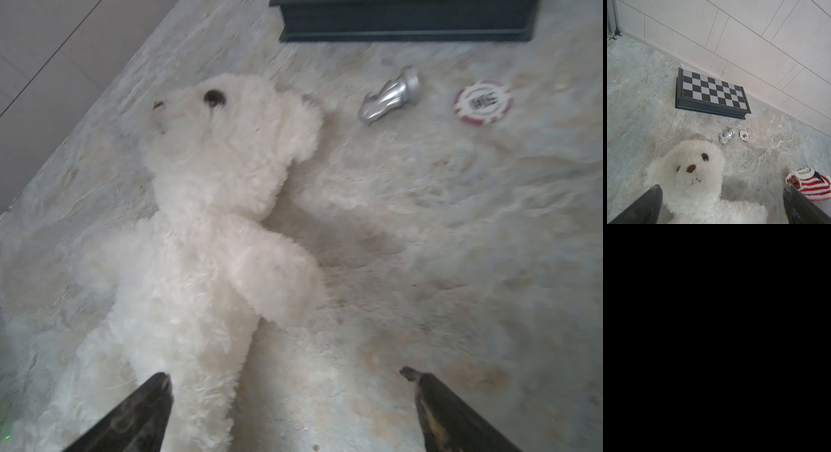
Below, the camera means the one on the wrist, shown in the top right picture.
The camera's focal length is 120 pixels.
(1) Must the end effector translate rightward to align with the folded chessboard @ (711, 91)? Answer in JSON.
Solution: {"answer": false}
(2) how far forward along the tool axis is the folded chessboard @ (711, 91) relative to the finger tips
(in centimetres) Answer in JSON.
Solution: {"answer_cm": 34.0}
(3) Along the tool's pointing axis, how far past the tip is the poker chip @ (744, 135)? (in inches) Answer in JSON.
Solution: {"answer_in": 11.4}
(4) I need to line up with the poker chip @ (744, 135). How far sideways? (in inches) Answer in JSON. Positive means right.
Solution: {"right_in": 3.1}
